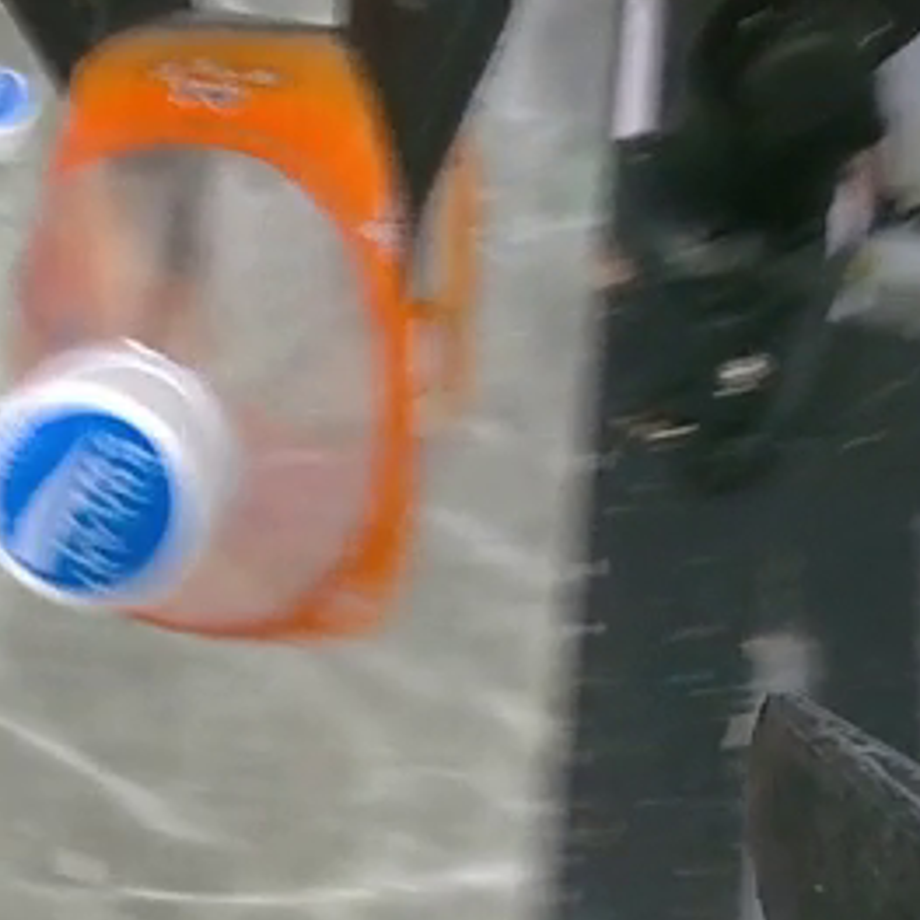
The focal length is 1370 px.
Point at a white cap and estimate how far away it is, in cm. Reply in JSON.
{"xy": [99, 470], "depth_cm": 16.7}
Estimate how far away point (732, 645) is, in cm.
42.6
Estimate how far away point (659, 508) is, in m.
0.44
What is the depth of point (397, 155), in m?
0.24
